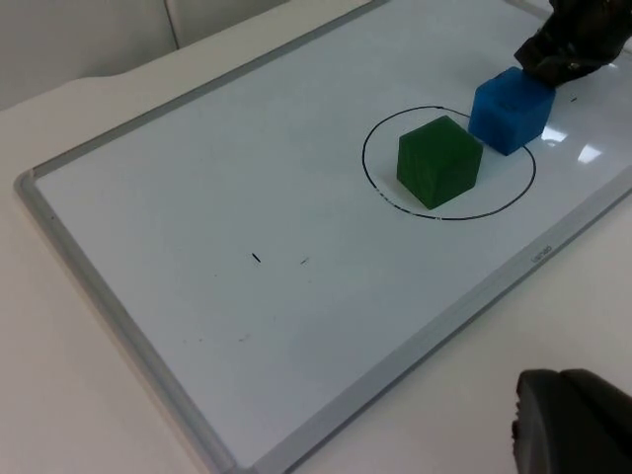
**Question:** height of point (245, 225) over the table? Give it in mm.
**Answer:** Approx. 0 millimetres

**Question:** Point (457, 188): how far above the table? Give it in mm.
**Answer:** Approx. 17 millimetres

